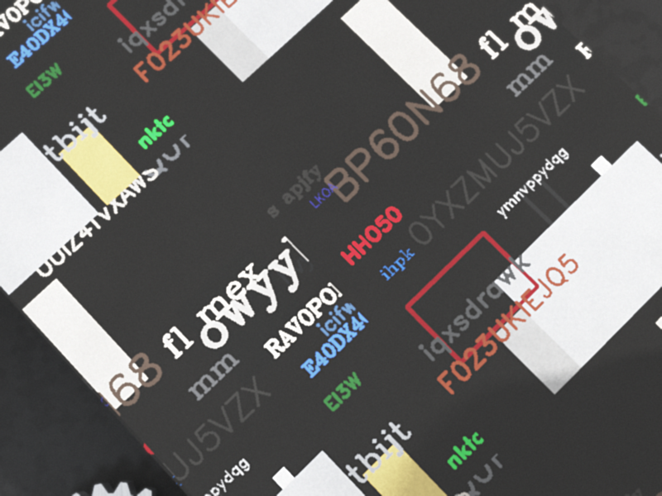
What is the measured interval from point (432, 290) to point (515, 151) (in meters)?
0.044

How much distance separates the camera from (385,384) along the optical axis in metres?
0.247

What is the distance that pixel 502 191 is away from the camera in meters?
0.255

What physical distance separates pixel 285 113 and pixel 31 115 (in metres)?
0.070

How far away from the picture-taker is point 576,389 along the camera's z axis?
0.807ft

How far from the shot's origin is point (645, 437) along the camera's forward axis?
0.799 feet

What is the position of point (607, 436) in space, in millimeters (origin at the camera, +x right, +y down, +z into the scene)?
(71, 48, 244)

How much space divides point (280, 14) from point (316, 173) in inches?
1.84

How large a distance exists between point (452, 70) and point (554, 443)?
0.103 meters

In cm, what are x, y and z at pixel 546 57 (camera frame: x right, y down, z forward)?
(5.9, -5.3, 26.2)

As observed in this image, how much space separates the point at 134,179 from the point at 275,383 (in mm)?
67

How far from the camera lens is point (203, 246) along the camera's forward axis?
25.4cm

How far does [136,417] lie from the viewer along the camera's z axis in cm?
24.6

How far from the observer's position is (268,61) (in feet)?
0.861

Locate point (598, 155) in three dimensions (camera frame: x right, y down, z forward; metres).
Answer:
(0.072, -0.025, 0.257)

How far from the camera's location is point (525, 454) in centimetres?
24.3

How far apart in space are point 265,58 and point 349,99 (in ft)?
0.086

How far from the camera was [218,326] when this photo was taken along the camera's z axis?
0.250 metres
